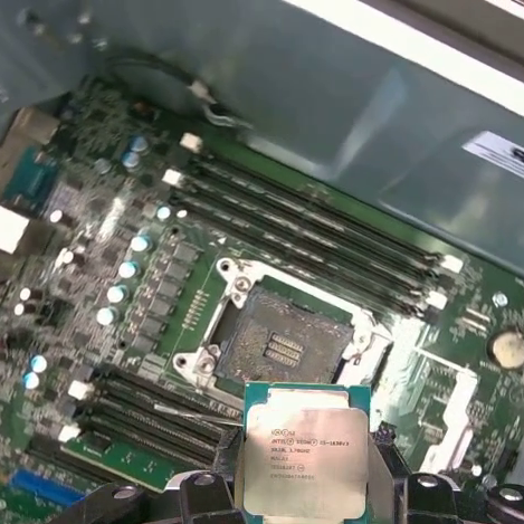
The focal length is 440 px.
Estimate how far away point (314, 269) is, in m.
0.240
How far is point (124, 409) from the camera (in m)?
0.232
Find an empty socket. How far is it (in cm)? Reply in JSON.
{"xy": [275, 342], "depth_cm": 23.8}
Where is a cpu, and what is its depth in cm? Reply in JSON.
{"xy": [304, 460], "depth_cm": 15.1}
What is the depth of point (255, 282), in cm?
23.8
